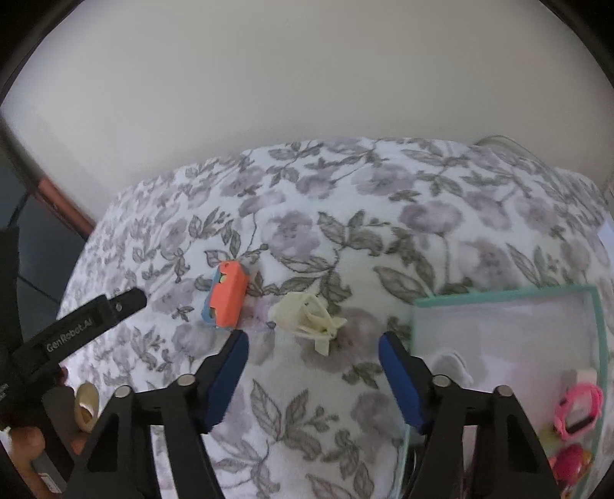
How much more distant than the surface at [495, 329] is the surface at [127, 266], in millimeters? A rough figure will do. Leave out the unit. 184
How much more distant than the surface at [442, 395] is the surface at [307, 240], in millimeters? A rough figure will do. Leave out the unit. 187
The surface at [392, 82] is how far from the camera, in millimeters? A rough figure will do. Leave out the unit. 244
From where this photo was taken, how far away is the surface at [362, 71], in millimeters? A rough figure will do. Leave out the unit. 243
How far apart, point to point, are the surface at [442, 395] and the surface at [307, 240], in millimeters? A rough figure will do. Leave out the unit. 207
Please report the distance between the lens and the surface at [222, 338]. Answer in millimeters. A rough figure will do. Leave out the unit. 224
